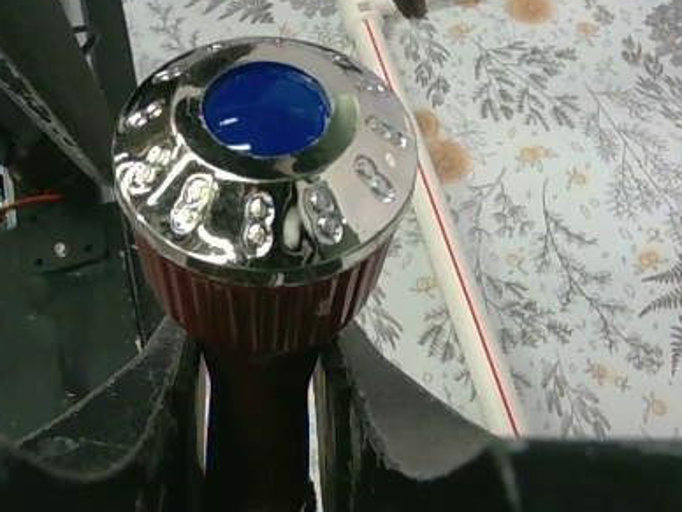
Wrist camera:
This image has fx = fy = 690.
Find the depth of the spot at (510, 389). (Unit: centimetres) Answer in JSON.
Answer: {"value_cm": 45.8}
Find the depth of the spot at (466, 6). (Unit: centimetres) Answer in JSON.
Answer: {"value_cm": 62.3}
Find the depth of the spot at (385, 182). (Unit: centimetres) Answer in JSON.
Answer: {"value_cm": 8.3}
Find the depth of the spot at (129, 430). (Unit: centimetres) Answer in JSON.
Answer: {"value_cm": 7.9}
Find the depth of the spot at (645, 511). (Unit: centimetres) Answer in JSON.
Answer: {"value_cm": 3.4}
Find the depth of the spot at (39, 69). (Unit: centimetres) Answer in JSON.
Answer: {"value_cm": 13.8}
